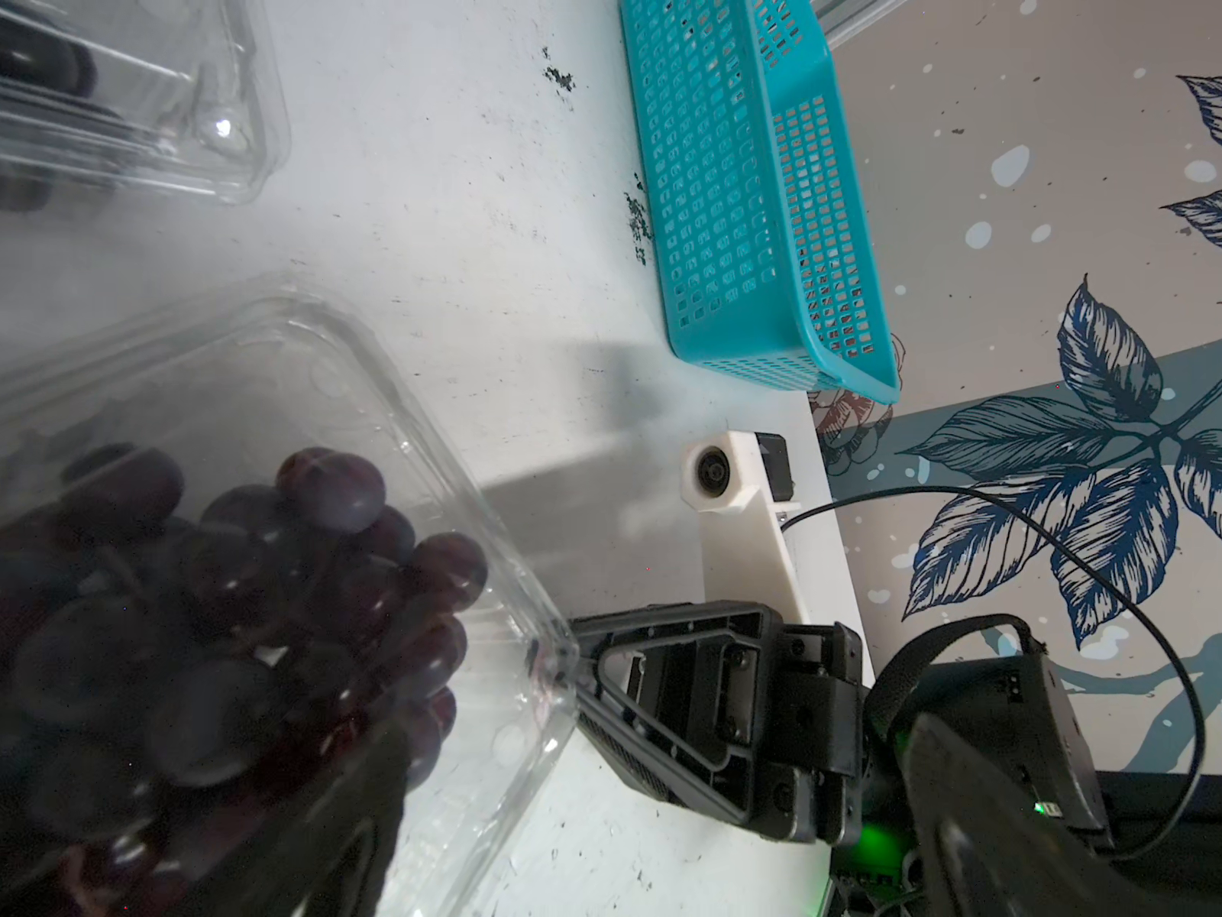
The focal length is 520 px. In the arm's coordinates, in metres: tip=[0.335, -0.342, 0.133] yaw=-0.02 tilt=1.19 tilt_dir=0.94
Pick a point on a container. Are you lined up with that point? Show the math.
Container: pixel (251, 374)
Going straight down, the gripper lands at: (343, 717)
Offset right in the image: about -0.048 m
Offset up in the image: about 0.090 m
Image right, in the arm's axes = (cos(yaw), sin(yaw)) = (cos(-0.02), sin(-0.02)) = (1.000, -0.020)
Image up, in the arm's axes = (-sin(yaw), cos(yaw)) = (0.020, 1.000)
Move = offset right * image right + offset up * image up = -0.048 * (1.000, -0.020) + 0.090 * (0.020, 1.000) = (-0.046, 0.091) m
New position = tip + move = (0.335, -0.342) + (-0.046, 0.091) = (0.289, -0.251) m
Distance to move = sqrt((-0.046)^2 + 0.091^2) = 0.102 m
Lined up (within 0.02 m)? 0.102 >= 0.02, so no
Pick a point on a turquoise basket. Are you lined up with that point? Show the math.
Turquoise basket: pixel (771, 281)
Going straight down, the gripper lands at: (343, 717)
Offset right in the image: about 0.142 m
Offset up in the image: about 0.203 m
Image right, in the arm's axes = (cos(yaw), sin(yaw)) = (cos(-0.02), sin(-0.02)) = (1.000, -0.020)
Image up, in the arm's axes = (-sin(yaw), cos(yaw)) = (0.020, 1.000)
Move = offset right * image right + offset up * image up = 0.142 * (1.000, -0.020) + 0.203 * (0.020, 1.000) = (0.146, 0.200) m
New position = tip + move = (0.335, -0.342) + (0.146, 0.200) = (0.481, -0.142) m
Distance to move = sqrt(0.146^2 + 0.200^2) = 0.248 m
Lined up (within 0.02 m)? 0.248 >= 0.02, so no
